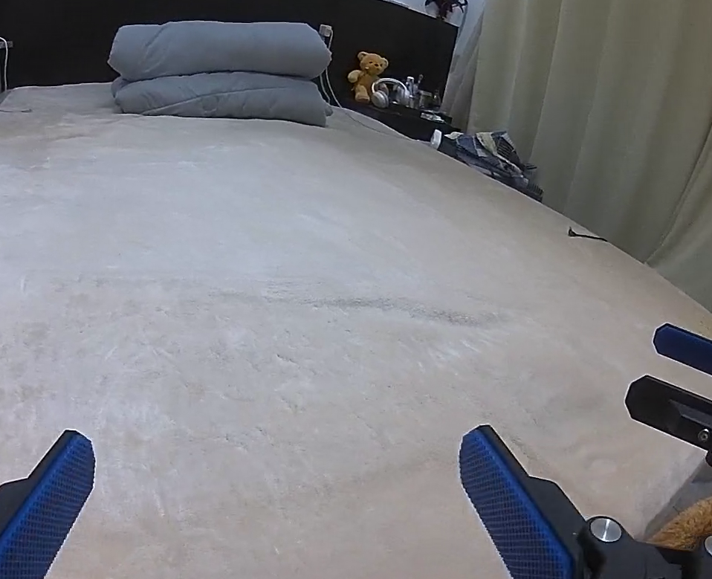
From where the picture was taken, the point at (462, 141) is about 187.1 cm away.
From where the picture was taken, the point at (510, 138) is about 192.1 cm away.
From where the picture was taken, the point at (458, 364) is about 41.5 cm away.
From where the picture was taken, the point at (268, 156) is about 89.9 cm away.
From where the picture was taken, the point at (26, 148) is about 69.4 cm away.
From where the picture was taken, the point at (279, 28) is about 128.3 cm away.
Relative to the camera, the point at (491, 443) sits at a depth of 10.4 cm.
